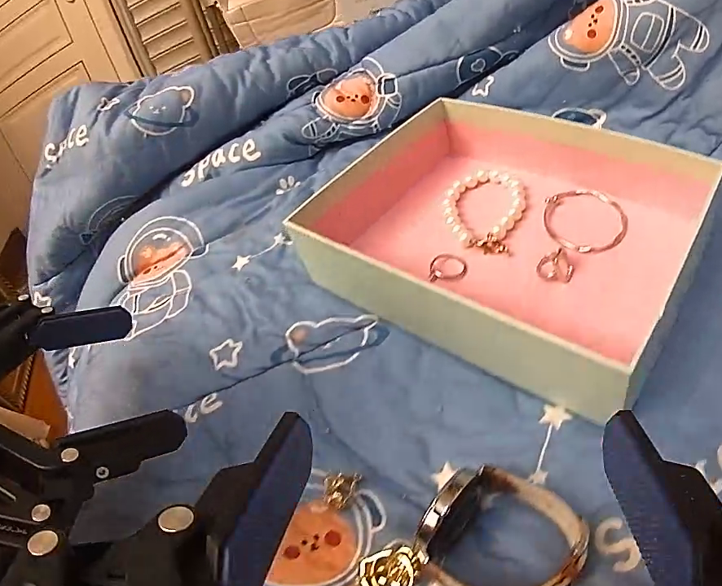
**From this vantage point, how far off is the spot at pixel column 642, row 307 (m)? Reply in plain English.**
The spot at pixel column 642, row 307 appears at a camera distance of 0.224 m.

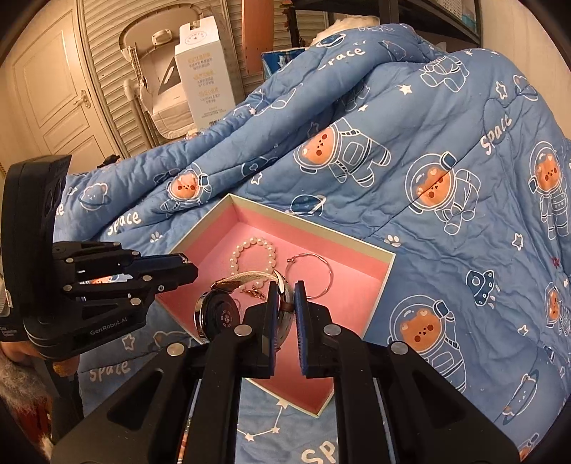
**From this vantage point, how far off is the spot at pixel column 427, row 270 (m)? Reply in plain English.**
The spot at pixel column 427, row 270 appears at a camera distance of 0.209 m.

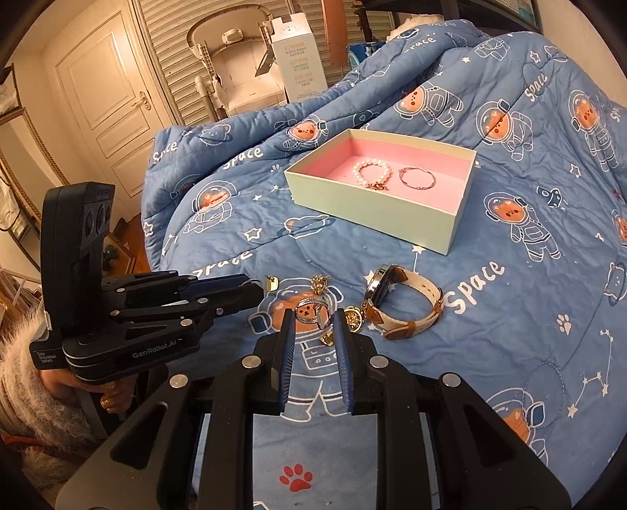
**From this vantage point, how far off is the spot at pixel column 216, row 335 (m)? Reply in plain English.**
The spot at pixel column 216, row 335 appears at a camera distance of 0.191 m.

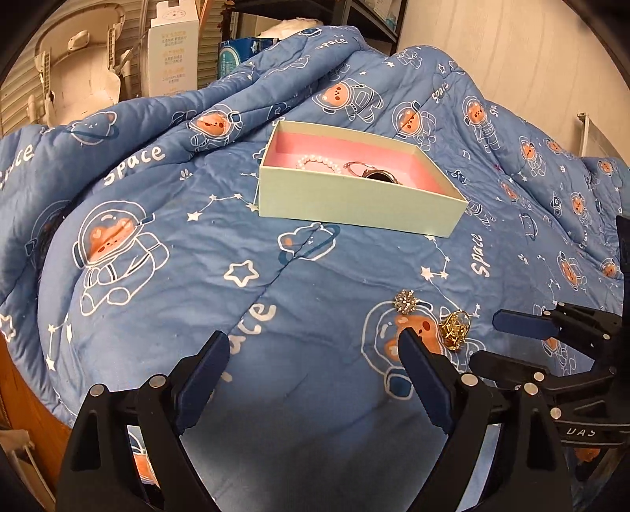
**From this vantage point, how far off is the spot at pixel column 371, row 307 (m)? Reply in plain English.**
The spot at pixel column 371, row 307 appears at a camera distance of 0.156 m.

